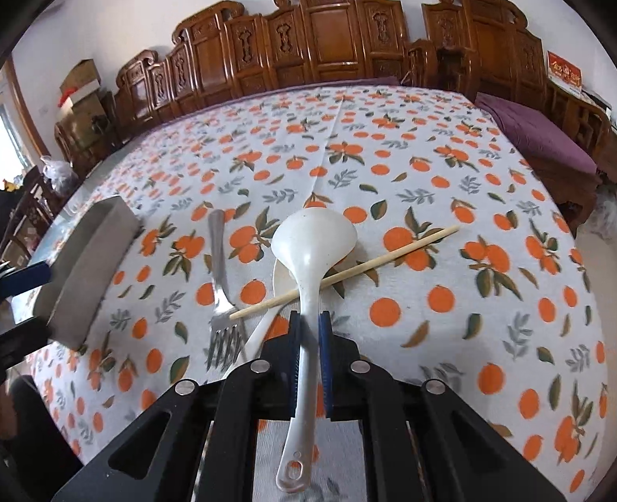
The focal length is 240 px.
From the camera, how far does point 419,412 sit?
0.197ft

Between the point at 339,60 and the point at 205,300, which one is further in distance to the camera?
the point at 339,60

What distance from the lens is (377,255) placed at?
0.181m

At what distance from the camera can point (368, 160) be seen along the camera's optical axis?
0.265m

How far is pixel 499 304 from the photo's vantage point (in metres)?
0.132

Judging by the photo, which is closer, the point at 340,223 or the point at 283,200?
the point at 340,223

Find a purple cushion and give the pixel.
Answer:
[535, 128]

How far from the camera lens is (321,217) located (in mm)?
159

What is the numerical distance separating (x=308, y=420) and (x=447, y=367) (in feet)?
0.296

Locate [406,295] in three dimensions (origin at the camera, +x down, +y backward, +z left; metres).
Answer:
(0.030, -0.155, -0.067)

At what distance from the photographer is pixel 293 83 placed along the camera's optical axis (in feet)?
3.391

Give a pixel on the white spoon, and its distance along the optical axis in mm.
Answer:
(311, 270), 139 mm

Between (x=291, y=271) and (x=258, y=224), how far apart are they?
0.095 metres

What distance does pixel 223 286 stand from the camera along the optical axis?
18.9cm

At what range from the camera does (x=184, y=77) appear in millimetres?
1094

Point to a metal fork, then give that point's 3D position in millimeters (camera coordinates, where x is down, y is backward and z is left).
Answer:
(220, 286), at (29, -190, 72)

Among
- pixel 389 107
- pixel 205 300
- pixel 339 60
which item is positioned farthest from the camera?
pixel 339 60

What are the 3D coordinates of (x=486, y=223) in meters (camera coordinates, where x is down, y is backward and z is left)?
(-0.027, -0.178, -0.163)

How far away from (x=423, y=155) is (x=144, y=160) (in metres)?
0.619

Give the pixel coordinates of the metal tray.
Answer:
(90, 270)

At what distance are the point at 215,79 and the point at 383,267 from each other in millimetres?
1494

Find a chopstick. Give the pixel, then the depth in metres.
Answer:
[346,272], 0.172 metres
